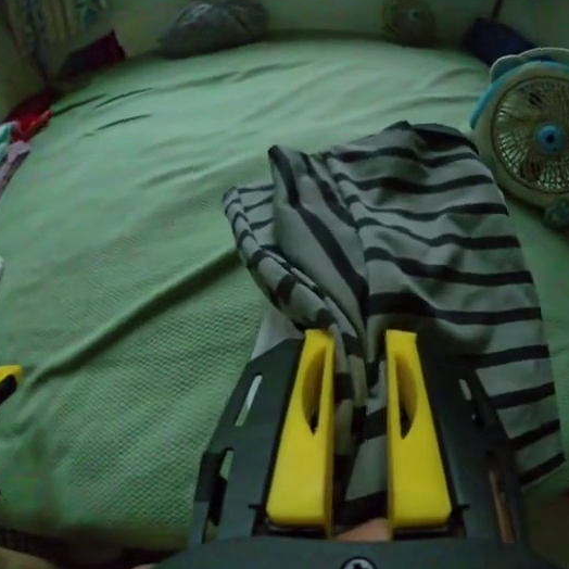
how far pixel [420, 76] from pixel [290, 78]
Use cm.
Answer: 37.8 cm
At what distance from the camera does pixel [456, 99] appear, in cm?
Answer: 66.3 cm
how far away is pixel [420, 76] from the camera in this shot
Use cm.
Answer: 75.0 cm
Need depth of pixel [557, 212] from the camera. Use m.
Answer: 0.386 m
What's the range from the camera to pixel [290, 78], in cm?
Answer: 76.7 cm
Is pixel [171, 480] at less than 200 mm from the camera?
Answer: No
